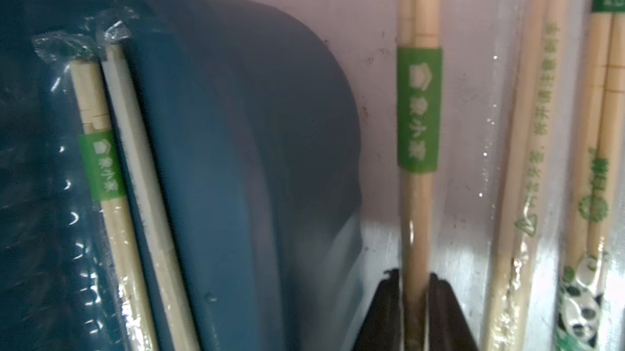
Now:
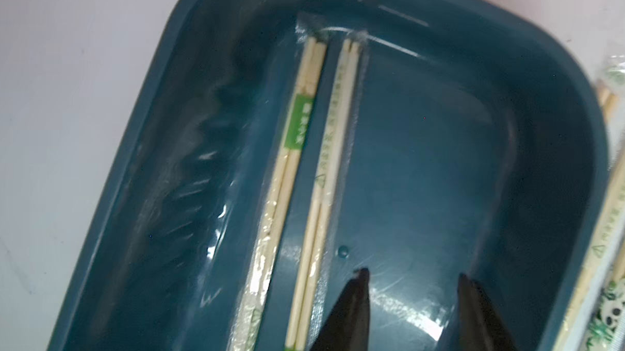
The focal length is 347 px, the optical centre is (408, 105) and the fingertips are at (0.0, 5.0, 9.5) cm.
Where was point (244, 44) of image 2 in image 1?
out of view
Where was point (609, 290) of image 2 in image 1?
[566, 281]
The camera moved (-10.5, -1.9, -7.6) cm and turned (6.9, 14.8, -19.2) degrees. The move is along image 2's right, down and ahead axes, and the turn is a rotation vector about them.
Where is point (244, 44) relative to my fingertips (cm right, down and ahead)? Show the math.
In image 1: out of view, so can't triangulate
Depth by eye ~ 16.0 cm
Right of the camera ~ -7.6 cm
Down from the camera ~ -2.6 cm
Offset = (right, down, depth) - fingertips = (-7.6, -2.6, 16.0) - (0.0, 5.0, 9.5) = (-7.6, -7.6, 6.5) cm
Between the fingers? no
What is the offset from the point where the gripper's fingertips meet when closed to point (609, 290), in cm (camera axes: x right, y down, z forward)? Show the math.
In image 1: (566, 281)
Lens distortion: small
Without the rotation = (566, 281) rotated by (-6.9, -14.8, 19.2) degrees = (404, 353)
Parallax in x = 404 - 609 = -205 px
Pixels from centre = 404 - 408 = -4 px
Depth = (focal length * move right - pixels from centre * move ahead) / parallax = (347 * (-10.5) - (-4) * (-7.6)) / (-205) = (-3643.5 - 30.4) / (-205) = -3673.9 / (-205) = 17.9 cm
Right of the camera ~ 10.4 cm
Down from the camera ~ 9.0 cm
Offset = (right, down, depth) - fingertips = (10.4, 9.0, 17.9) - (0.0, 5.0, 9.5) = (10.4, 4.0, 8.4) cm
Between the fingers? no
